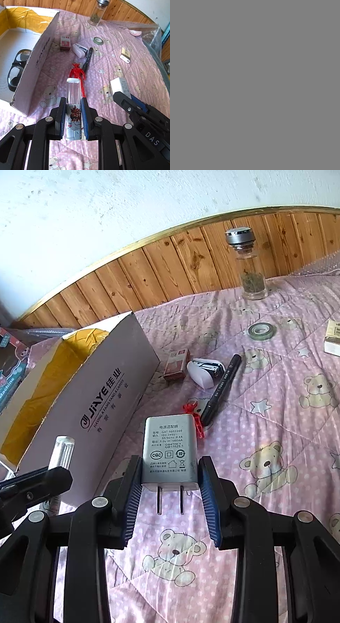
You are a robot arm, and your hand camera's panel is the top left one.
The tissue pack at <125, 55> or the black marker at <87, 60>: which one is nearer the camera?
the black marker
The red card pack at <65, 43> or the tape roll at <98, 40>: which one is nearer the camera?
the red card pack
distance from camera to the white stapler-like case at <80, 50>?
33.5cm
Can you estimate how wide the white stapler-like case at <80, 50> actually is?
5.6cm
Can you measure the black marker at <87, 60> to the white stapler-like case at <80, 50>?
4.6cm
